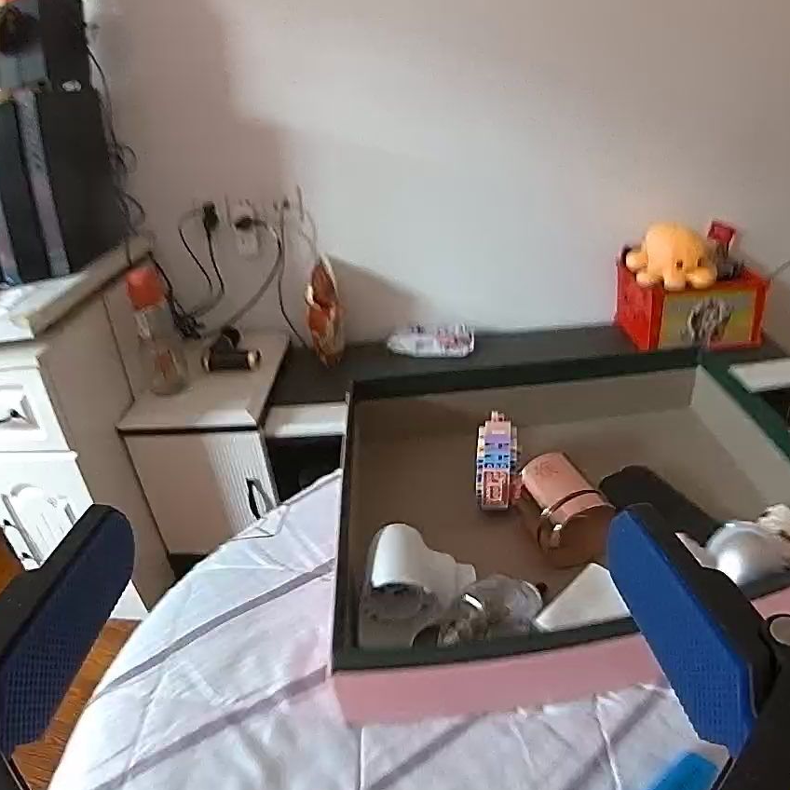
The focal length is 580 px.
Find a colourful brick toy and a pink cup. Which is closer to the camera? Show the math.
Colourful brick toy: at (497, 467), depth ≈ 31.7 cm
Pink cup: at (562, 504), depth ≈ 28.2 cm
Depths: 28.2 < 31.7
Answer: pink cup
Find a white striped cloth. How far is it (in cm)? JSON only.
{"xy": [240, 755], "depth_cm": 20.2}
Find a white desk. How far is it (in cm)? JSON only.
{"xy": [7, 374], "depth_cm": 82.3}
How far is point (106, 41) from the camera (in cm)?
110.0
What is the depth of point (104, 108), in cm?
115.4
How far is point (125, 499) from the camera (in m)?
1.04
